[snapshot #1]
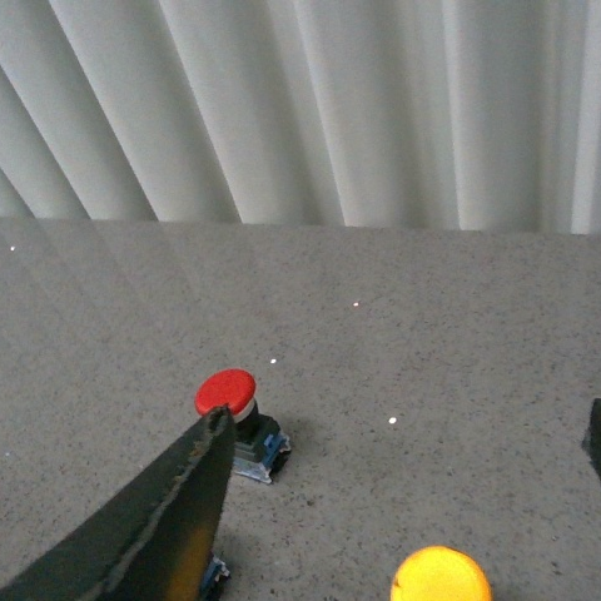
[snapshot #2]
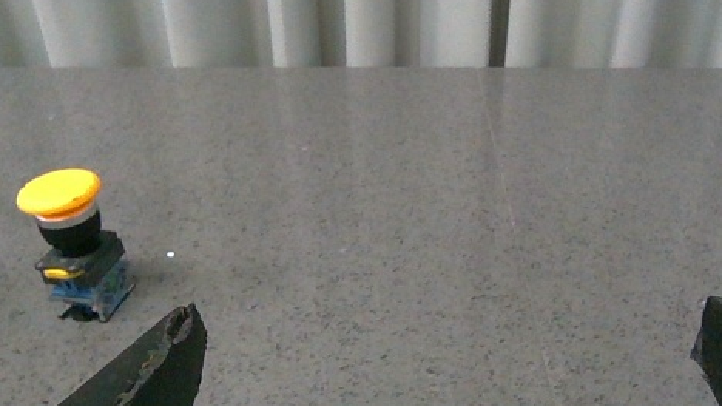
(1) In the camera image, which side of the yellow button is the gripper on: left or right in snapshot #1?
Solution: Left.
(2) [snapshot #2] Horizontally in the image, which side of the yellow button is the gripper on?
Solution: Right.
